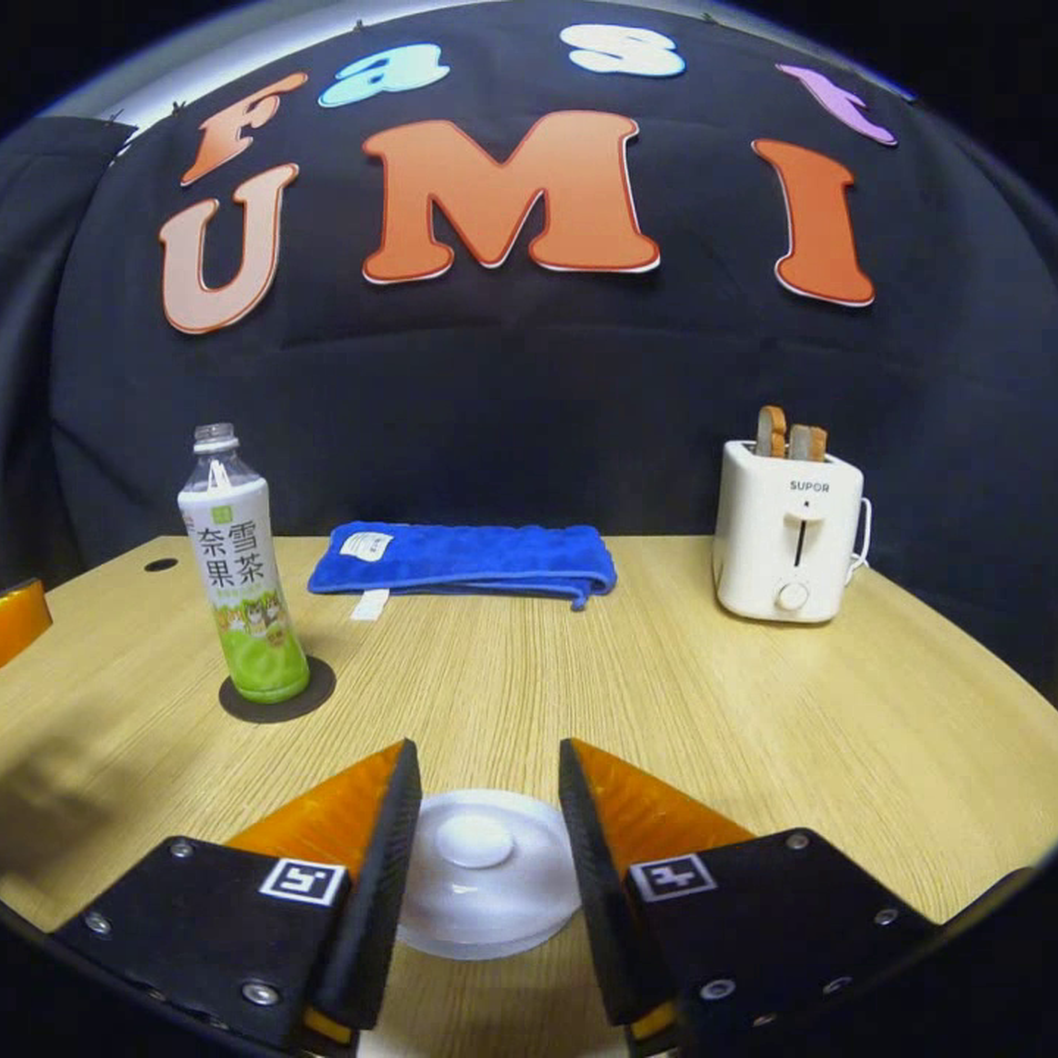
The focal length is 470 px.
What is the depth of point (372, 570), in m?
0.53
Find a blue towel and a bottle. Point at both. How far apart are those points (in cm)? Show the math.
Blue towel: at (448, 560), depth ≈ 53.3 cm
Bottle: at (225, 490), depth ≈ 24.1 cm
Offset across the image ≈ 12.4 cm
Depth offset = 53.3 − 24.1 = 29.2 cm
Straight-line distance = √(offset across the image² + depth offset²) = √(12.4² + 29.2²) = 31.7 cm
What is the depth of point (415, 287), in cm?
52.5
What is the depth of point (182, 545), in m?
0.68
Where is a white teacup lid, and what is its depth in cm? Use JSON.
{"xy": [494, 850], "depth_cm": 11.7}
